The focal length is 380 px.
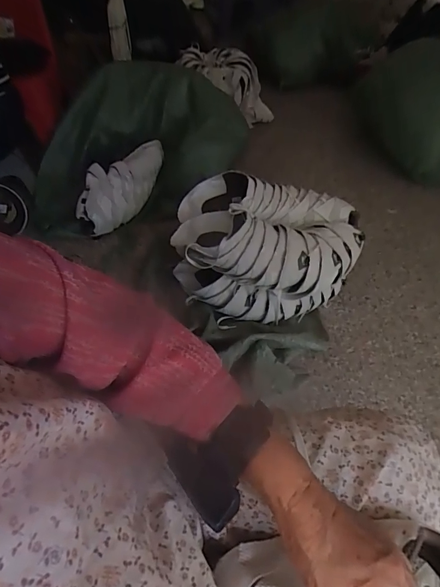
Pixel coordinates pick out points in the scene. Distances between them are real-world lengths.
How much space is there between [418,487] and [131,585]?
28.1 centimetres

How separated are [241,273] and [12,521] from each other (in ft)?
2.459

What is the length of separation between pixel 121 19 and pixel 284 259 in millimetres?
1905

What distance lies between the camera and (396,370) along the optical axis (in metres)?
0.967

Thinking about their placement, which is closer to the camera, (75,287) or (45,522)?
(45,522)

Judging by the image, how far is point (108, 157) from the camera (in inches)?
60.56

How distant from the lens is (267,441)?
0.989 feet

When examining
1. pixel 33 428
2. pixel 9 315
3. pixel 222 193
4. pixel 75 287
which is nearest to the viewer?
pixel 33 428

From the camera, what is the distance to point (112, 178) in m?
1.290

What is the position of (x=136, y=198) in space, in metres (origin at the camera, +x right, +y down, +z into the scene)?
(-0.293, -0.333, 1.346)

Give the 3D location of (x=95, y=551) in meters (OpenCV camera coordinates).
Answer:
(-0.079, 0.163, 0.243)

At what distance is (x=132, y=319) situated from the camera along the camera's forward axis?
0.334m

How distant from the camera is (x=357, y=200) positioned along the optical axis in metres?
1.509

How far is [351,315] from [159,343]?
86.6 centimetres

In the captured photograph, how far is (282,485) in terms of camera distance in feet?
0.948

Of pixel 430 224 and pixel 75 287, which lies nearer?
pixel 75 287

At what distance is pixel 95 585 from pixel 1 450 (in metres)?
0.111

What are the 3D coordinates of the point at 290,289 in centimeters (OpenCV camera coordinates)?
(17.2, -0.9, 93.1)

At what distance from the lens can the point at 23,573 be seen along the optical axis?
0.653 feet

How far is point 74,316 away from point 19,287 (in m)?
0.045

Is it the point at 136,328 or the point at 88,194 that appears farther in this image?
the point at 88,194

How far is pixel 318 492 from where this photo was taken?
294 mm

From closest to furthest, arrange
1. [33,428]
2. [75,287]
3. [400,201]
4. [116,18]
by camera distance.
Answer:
[33,428]
[75,287]
[400,201]
[116,18]
